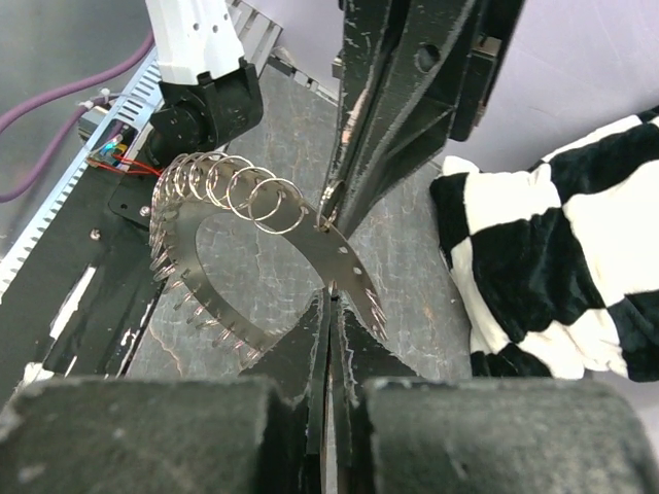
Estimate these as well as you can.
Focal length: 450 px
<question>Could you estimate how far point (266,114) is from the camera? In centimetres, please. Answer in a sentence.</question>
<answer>In camera coordinates, point (266,114) has a depth of 60.7 cm.</answer>
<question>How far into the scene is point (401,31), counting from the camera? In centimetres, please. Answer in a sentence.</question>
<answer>In camera coordinates, point (401,31) has a depth of 16.3 cm.</answer>
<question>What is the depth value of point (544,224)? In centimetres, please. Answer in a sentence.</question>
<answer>From where the picture was taken, point (544,224) is about 56.3 cm away.</answer>
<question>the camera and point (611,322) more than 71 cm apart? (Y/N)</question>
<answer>N</answer>
